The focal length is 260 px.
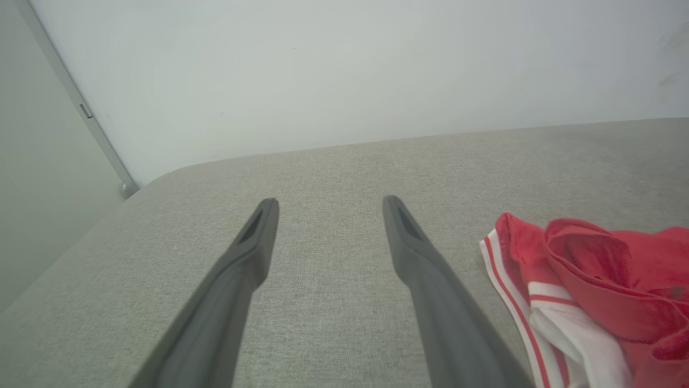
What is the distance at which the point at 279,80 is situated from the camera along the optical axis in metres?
0.59

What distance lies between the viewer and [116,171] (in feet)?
2.33

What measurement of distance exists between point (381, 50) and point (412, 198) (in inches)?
15.40

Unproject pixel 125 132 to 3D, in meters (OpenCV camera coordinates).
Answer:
(-0.584, -0.142, 0.676)

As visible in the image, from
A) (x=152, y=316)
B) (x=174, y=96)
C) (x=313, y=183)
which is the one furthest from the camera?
(x=174, y=96)

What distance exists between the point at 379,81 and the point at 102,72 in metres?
0.65

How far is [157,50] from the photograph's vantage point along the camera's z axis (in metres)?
0.56

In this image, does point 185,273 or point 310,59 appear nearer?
point 185,273

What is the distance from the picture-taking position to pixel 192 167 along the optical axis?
48.7 centimetres

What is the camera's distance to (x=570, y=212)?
249 mm

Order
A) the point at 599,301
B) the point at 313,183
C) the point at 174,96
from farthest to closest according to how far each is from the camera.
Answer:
the point at 174,96
the point at 313,183
the point at 599,301

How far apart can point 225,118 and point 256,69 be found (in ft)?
0.50

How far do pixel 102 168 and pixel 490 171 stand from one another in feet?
2.95

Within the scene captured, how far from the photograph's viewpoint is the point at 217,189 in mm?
384

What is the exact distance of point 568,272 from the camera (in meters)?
0.15

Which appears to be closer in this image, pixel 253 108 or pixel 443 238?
pixel 443 238

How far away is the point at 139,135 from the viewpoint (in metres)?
0.68

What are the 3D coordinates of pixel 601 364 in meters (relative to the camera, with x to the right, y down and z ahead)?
(0.134, 0.093, 0.128)

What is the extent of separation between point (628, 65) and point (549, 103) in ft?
0.58

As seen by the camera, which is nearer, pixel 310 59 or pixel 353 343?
pixel 353 343

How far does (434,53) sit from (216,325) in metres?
0.62

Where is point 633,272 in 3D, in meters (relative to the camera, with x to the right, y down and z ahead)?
(0.170, 0.051, 0.144)

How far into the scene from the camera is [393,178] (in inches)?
13.45
